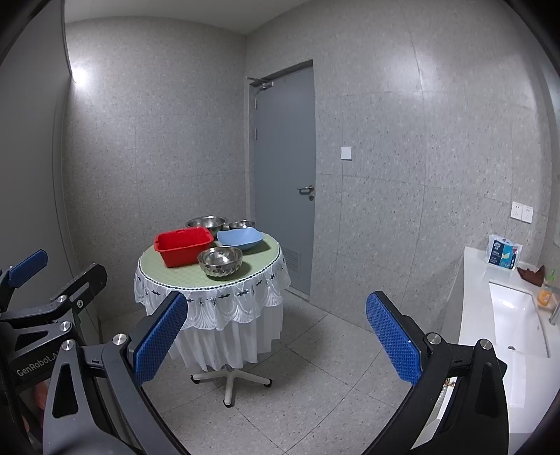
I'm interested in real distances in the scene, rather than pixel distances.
### So how far is pixel (276, 206) from pixel (356, 113)?
1.14 metres

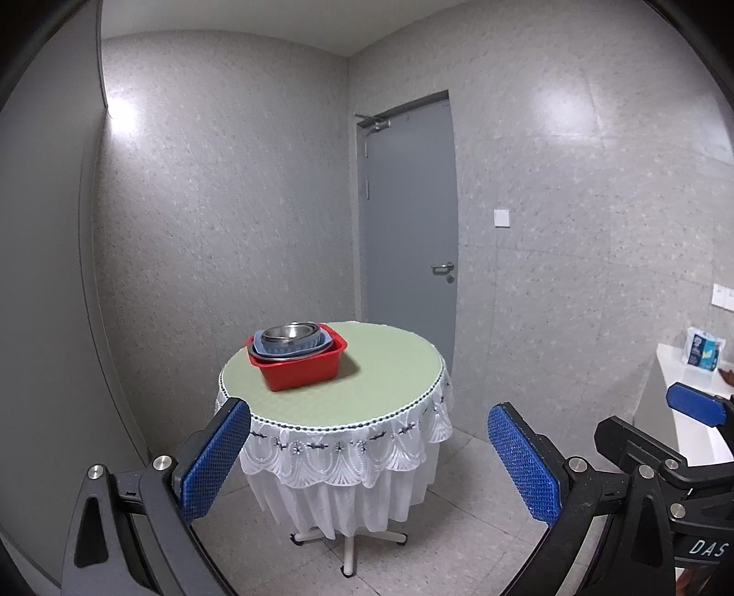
### So how far is pixel (313, 172) from pixel (539, 408)?
2.09 metres

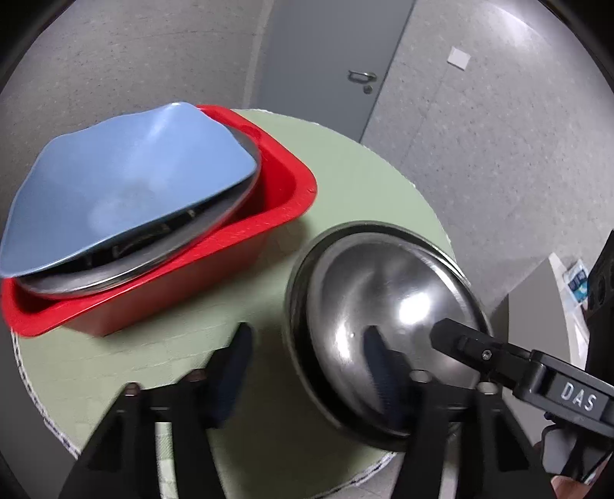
### So how far is pixel (177, 363) from pixel (366, 75)?
1.27 metres

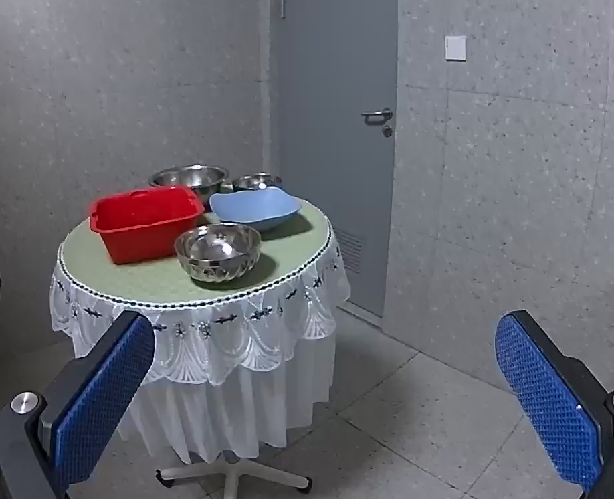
### So how far is pixel (277, 382) from pixel (489, 27)?
1.29 metres

